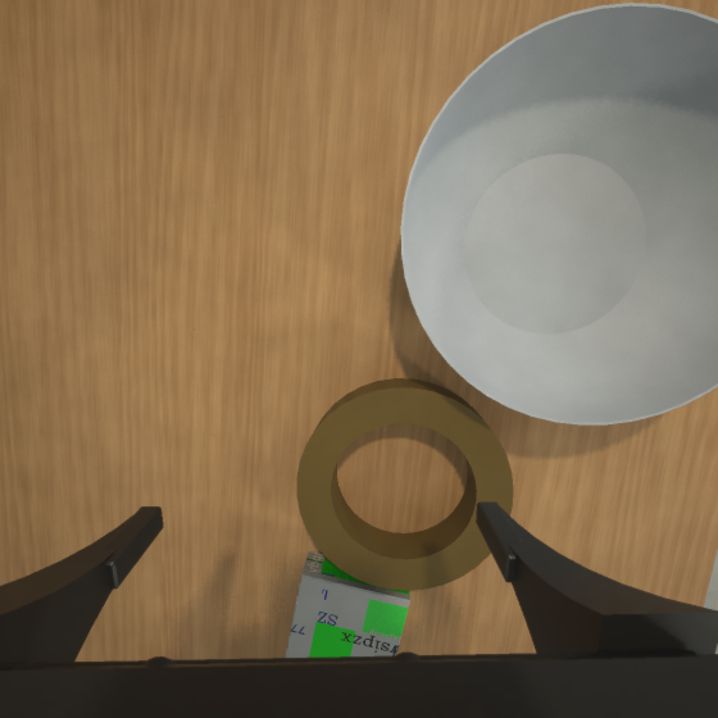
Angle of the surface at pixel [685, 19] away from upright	2°
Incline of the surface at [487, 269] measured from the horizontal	0°
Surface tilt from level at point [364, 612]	0°
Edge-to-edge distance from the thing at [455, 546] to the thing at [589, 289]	0.7 inches
